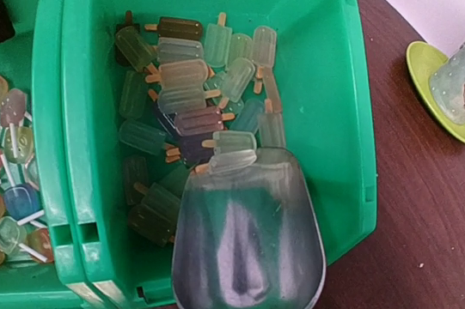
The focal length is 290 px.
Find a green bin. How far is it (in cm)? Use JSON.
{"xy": [321, 74], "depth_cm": 13.0}
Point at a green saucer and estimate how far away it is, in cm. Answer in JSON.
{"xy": [424, 57], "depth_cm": 29.3}
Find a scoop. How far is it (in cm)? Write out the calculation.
Pixel: (248, 272)
Opposite edges: (176, 298), (324, 256)
Size in pixels = sqrt((324 - 176)^2 + (298 - 256)^2) = 154 px
Actual size ≈ 5.6 cm
Depth = focal length * actual size / size in pixels = 290 * 5.6 / 154 = 10.5 cm
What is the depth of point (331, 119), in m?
0.129
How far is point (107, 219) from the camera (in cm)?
9.7
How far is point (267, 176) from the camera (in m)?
0.137
